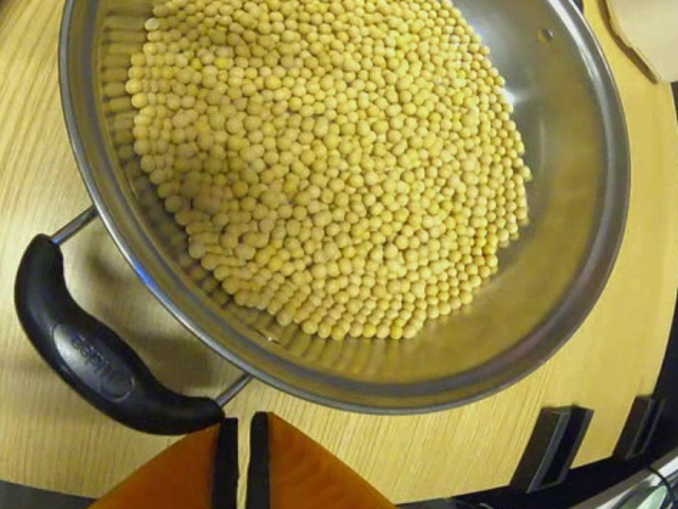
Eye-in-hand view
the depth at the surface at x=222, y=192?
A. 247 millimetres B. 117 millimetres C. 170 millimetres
C
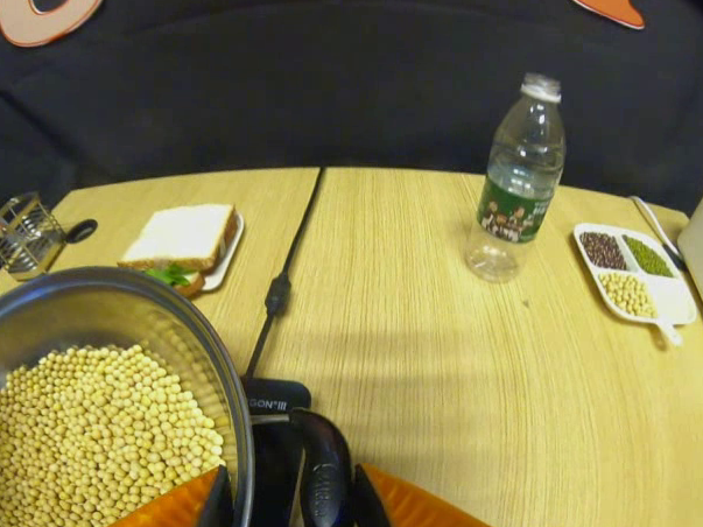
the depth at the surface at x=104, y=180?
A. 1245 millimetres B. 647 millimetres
B
